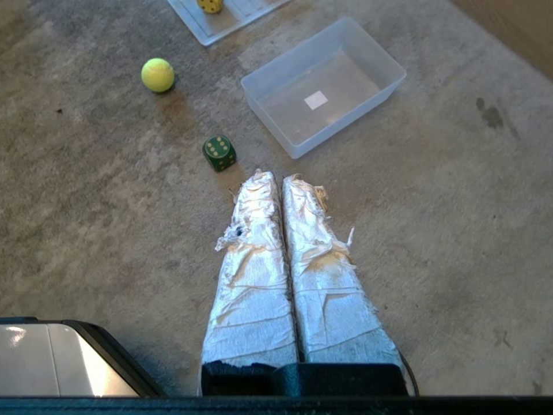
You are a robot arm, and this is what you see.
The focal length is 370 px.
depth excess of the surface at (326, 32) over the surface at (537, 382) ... 4.8 in.
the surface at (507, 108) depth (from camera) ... 30.6 in.
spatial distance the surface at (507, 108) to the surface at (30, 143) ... 38.2 in.
